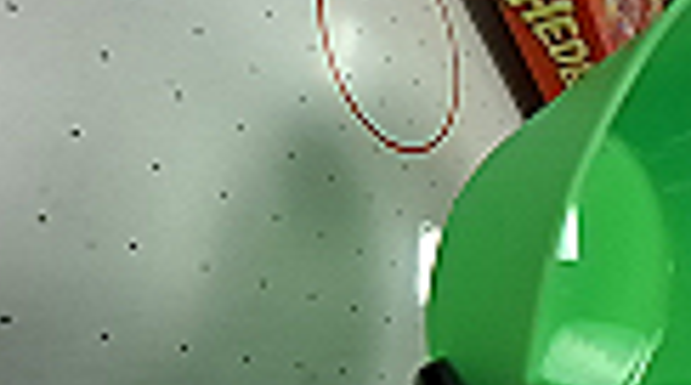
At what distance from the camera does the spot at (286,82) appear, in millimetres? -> 211mm
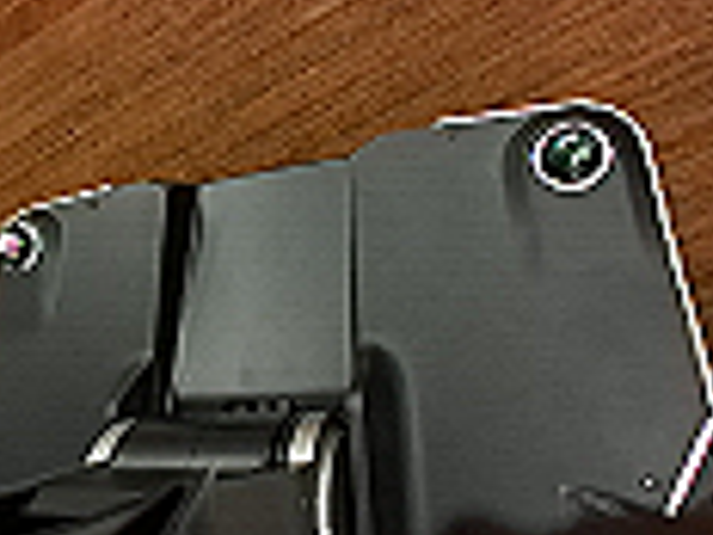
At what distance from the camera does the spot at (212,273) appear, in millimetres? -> 518mm
